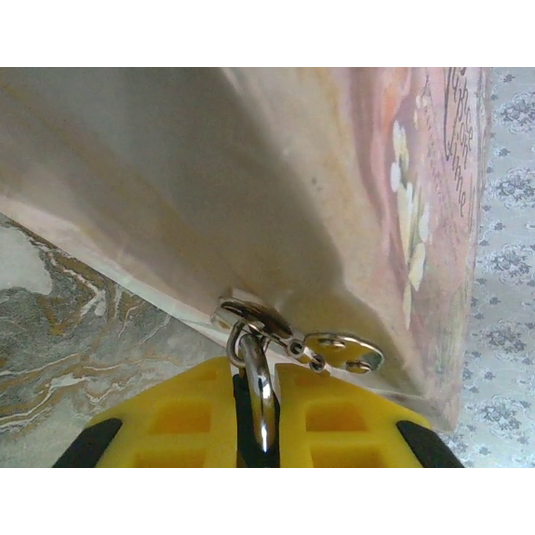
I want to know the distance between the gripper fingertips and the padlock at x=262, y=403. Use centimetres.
2.4
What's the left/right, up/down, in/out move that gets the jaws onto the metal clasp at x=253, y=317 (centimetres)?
0.1 left, then 1.9 up, then 0.1 forward
